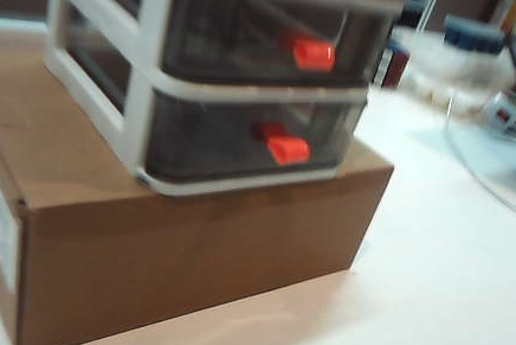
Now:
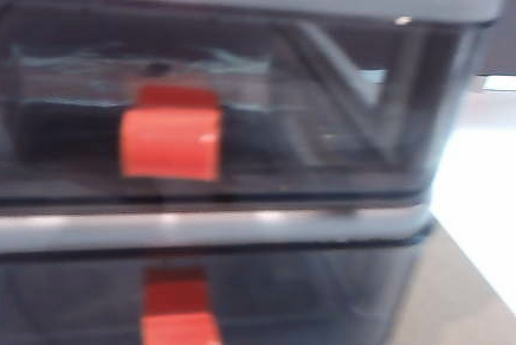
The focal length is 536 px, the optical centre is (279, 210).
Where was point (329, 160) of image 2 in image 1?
[339, 66]
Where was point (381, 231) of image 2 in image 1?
[354, 100]
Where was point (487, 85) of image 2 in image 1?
hidden
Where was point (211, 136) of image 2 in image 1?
[323, 52]
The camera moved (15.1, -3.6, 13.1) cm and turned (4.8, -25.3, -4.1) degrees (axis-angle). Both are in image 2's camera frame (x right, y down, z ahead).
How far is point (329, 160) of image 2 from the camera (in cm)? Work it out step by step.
Same point in image 1: (339, 66)
Lens distortion: small
Without the rotation = (339, 66) rotated by (-4.8, 25.3, 4.1) degrees = (616, 108)
Parallax in x = 616 - 329 = 287 px
Pixels from centre = 616 - 279 = 337 px
Depth = (focal length · move right - pixels from centre · move ahead) / parallax = (536 · 15.1 - 337 · 13.1) / 287 = (8093.6 - 4414.7) / 287 = 3678.9 / 287 = 12.8 cm
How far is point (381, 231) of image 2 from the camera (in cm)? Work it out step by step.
Same point in image 1: (354, 100)
Lens distortion: small
Without the rotation = (354, 100) rotated by (-4.8, 25.3, 4.1) degrees = (635, 147)
Parallax in x = 635 - 381 = 254 px
Pixels from centre = 635 - 279 = 356 px
Depth = (focal length · move right - pixels from centre · move ahead) / parallax = (536 · 15.1 - 356 · 13.1) / 254 = (8093.6 - 4663.6) / 254 = 3430 / 254 = 13.5 cm
